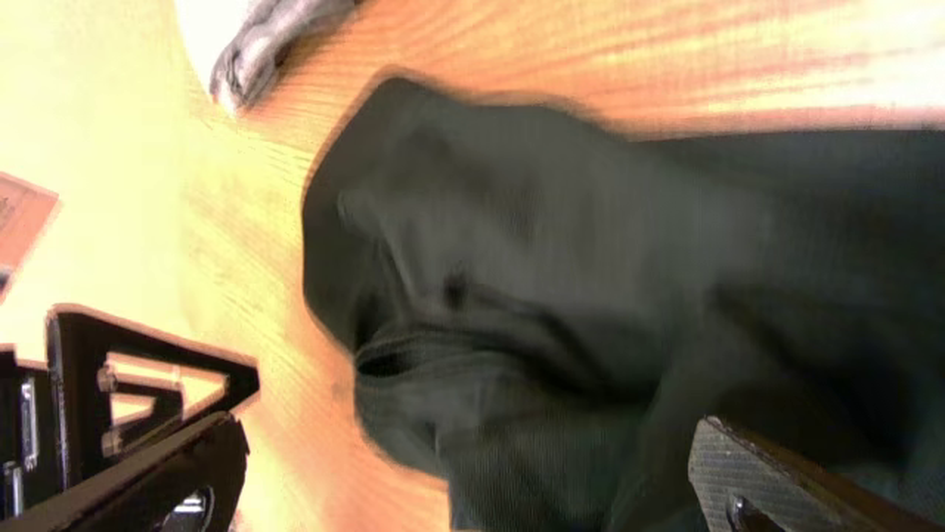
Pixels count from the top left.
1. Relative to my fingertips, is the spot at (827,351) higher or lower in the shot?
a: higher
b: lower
a
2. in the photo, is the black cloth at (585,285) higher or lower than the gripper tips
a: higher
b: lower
a
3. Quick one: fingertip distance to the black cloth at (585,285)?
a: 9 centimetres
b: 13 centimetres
a
